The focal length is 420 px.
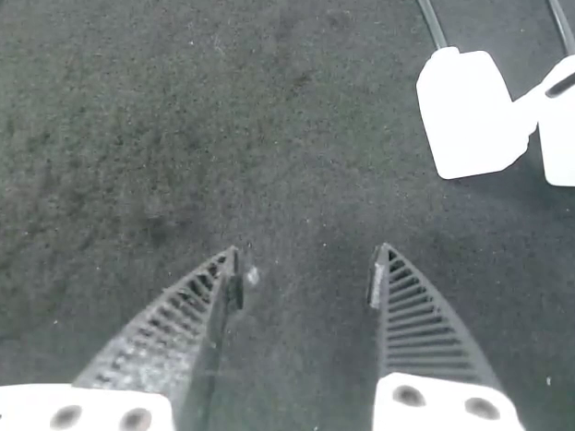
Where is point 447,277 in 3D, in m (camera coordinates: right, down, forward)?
(0.061, 0.024, 0.163)

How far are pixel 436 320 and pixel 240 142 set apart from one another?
0.115 meters

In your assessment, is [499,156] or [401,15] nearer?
[499,156]

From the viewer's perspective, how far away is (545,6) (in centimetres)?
19.7

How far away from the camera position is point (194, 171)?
184mm

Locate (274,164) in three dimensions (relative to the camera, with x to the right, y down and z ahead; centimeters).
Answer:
(-0.6, -2.2, 18.2)

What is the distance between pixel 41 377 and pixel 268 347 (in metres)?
0.089

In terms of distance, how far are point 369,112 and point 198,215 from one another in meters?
0.088

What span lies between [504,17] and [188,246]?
178mm

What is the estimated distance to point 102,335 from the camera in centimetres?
16.6

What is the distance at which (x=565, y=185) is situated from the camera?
16.8 centimetres

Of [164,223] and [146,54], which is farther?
[146,54]

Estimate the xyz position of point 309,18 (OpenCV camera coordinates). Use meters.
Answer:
(0.011, -0.096, 0.203)

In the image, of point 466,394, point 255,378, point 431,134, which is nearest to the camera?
point 466,394

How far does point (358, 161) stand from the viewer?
179 mm

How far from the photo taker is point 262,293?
166mm

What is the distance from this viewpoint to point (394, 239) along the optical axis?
0.553ft

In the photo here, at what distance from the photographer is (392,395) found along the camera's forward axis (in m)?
0.083

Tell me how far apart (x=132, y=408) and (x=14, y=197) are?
15.3cm

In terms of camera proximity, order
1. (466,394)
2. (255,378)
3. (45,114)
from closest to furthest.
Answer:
(466,394)
(255,378)
(45,114)

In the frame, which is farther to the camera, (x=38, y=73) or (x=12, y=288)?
(x=38, y=73)

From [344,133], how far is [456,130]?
0.148 feet

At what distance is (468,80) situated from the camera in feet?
0.543
